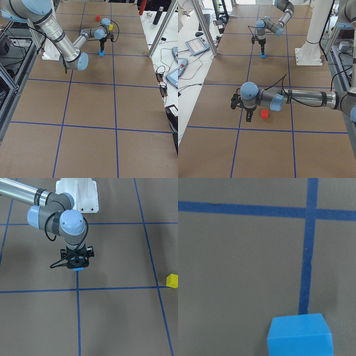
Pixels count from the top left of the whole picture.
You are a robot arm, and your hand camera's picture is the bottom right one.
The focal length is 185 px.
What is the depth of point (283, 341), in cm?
13.0
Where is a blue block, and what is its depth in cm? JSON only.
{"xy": [299, 339], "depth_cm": 12.9}
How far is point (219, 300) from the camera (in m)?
0.189
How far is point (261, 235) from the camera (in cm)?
18.1
